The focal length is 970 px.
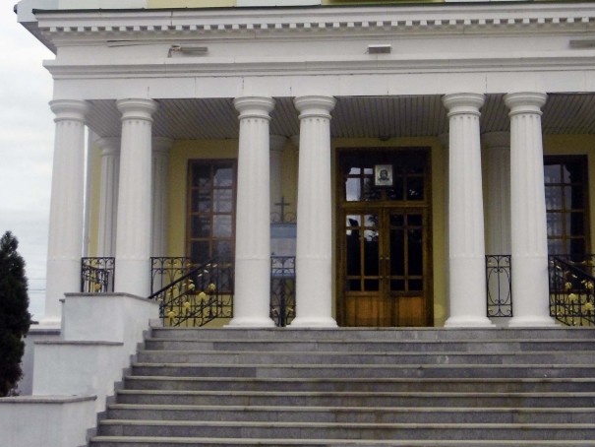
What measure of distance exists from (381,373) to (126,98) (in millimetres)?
6063

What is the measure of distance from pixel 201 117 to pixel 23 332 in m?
5.80

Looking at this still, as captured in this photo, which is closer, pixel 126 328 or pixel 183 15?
pixel 126 328

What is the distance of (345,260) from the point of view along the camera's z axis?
16834mm

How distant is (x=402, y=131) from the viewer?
55.4ft

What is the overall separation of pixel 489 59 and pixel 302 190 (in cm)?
339

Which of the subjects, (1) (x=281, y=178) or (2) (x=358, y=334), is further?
(1) (x=281, y=178)

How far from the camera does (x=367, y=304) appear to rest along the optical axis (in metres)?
16.7

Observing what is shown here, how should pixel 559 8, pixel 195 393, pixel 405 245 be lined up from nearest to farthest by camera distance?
pixel 195 393 → pixel 559 8 → pixel 405 245

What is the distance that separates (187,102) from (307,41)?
2115 millimetres

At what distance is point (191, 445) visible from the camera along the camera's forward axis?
995 cm

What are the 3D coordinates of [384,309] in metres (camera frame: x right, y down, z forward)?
(1.49, 1.47, 16.64)

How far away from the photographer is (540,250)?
13.8 meters

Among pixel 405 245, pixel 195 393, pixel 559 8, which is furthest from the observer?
pixel 405 245

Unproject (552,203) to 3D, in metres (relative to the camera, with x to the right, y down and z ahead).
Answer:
(4.47, -0.36, 16.87)

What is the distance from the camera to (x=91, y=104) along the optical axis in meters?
15.1

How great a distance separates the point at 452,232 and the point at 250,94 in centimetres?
366

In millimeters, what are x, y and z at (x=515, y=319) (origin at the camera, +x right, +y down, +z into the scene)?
(3068, 1343, 13573)

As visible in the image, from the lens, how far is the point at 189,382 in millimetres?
11471

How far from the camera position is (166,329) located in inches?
501

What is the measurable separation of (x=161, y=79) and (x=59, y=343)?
5434 millimetres

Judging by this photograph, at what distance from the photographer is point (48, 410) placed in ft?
30.7
